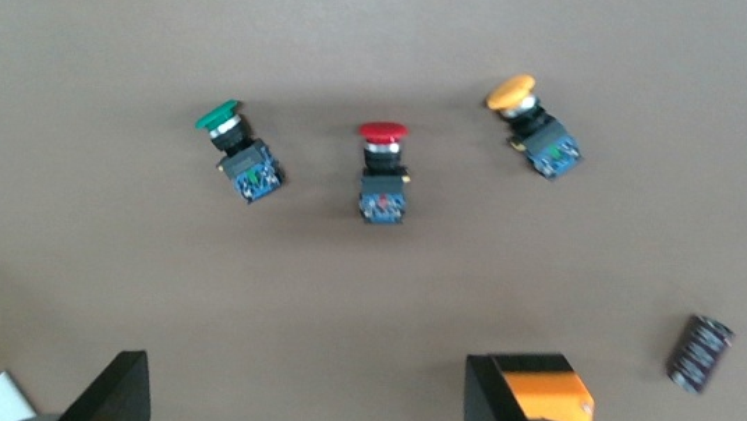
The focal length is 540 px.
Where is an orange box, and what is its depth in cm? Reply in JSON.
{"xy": [547, 386], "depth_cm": 44.8}
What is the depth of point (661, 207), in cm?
45.4
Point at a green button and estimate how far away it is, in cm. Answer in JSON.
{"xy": [239, 149], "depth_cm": 43.0}
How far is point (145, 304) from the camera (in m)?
0.489
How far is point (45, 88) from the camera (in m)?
0.444
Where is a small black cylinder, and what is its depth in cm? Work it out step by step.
Pixel: (701, 351)
Endpoints: (678, 384), (716, 321)
Span in pixels = √((716 − 678)² + (384 − 321)²) = 74 px
Physical span ≈ 6.5 cm
Depth = focal length × physical span ÷ span in pixels = 540 × 6.5 ÷ 74 = 47.4 cm
